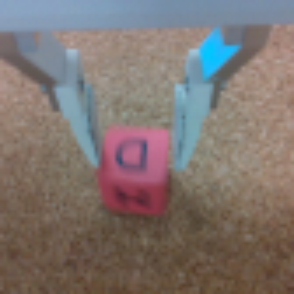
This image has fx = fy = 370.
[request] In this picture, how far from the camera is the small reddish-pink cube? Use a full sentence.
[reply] The small reddish-pink cube has a depth from the camera of 17.9 cm.
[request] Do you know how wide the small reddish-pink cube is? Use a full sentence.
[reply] The width of the small reddish-pink cube is 3.3 cm.
